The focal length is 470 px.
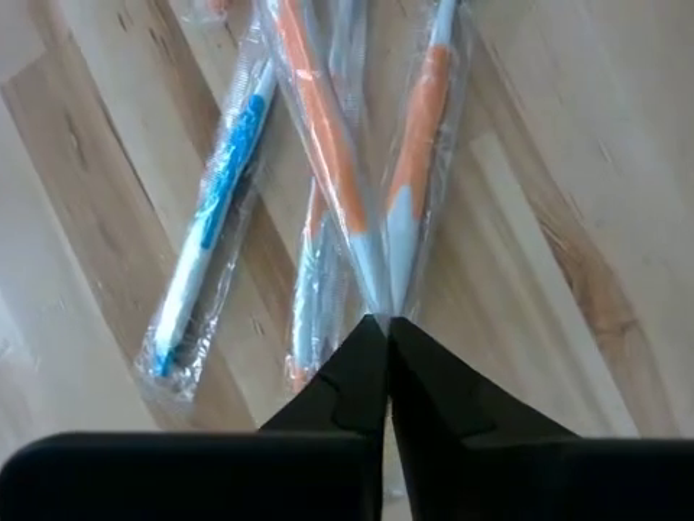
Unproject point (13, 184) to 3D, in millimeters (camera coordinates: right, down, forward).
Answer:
(-149, -34, 207)

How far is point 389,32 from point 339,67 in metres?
0.022

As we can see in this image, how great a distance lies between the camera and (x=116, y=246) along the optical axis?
0.650 ft

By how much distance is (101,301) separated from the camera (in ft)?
0.659

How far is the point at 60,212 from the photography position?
203 millimetres

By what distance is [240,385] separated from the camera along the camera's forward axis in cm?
19.0

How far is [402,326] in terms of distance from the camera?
10.0 cm

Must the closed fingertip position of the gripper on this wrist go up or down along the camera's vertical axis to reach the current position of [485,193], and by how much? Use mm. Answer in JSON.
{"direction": "up", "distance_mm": 44}

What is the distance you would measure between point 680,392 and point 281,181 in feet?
0.526

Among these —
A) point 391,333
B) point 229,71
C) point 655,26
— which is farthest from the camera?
point 229,71

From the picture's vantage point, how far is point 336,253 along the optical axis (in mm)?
178

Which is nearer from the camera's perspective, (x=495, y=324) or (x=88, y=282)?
(x=495, y=324)

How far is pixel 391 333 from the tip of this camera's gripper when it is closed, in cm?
1.5

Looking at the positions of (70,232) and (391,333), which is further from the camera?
(70,232)

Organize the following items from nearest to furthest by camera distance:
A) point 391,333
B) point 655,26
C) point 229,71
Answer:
1. point 391,333
2. point 655,26
3. point 229,71

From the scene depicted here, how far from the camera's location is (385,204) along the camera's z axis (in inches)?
6.82

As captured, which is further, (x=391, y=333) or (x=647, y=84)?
(x=647, y=84)

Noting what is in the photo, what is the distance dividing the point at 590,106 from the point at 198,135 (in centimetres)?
14.6

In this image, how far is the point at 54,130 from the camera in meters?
0.201

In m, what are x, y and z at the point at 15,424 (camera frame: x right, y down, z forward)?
(-0.154, 0.076, 0.214)

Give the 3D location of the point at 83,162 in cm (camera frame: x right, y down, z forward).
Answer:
(-11.3, -4.2, 19.9)

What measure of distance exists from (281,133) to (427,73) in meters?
0.059

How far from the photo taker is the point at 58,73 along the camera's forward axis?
20.0cm

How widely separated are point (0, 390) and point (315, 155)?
183 mm

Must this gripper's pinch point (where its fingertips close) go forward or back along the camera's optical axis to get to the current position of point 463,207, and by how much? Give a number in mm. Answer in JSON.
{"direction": "forward", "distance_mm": 60}

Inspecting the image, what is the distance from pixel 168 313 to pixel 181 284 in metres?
0.014

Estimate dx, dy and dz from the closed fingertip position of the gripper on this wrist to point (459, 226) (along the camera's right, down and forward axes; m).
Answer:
(0.031, -0.032, 0.061)
